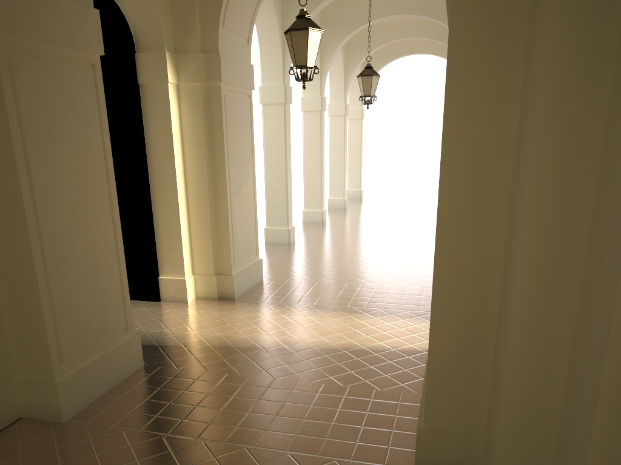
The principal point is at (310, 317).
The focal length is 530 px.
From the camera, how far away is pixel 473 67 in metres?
3.51

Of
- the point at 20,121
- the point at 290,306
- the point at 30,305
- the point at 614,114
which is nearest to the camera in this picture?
the point at 614,114

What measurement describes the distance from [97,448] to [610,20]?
193 inches

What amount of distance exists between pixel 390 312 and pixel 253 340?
2430 millimetres

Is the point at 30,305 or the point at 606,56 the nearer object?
the point at 606,56

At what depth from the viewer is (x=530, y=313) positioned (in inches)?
115

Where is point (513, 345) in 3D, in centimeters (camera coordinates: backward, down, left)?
(-301, 16, -115)

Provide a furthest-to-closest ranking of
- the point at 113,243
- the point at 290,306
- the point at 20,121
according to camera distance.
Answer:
1. the point at 290,306
2. the point at 113,243
3. the point at 20,121

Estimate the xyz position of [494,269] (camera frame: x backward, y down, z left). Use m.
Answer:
(-3.88, -0.35, -1.34)

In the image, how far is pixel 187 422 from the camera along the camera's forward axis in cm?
537

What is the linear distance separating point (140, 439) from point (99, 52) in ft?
13.1

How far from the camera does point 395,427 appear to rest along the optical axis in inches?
206

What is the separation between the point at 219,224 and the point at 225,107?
6.27 ft

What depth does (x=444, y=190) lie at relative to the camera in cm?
380

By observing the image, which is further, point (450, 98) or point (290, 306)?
point (290, 306)

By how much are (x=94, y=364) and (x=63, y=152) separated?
2215mm

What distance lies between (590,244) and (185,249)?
7546mm

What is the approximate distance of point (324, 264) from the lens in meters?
12.1

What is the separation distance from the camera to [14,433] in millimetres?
5202

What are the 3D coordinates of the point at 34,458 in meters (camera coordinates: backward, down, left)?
(-4.79, 1.27, 2.49)

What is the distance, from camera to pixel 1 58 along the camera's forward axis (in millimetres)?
4405

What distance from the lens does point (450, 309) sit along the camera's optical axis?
4051 mm

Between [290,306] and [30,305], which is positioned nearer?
[30,305]
